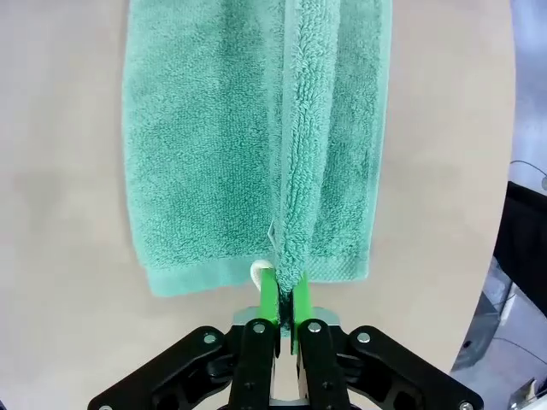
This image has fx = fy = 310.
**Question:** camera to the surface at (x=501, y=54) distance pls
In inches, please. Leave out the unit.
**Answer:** 6.9

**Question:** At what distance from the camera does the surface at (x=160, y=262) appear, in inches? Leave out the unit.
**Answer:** 7.0

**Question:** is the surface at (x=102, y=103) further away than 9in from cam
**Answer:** No.

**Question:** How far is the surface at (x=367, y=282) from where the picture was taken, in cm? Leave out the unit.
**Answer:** 21.9

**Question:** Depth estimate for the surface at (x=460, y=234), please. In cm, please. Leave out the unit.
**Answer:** 21.5

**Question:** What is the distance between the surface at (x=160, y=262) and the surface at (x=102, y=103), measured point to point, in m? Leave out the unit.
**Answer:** 0.109

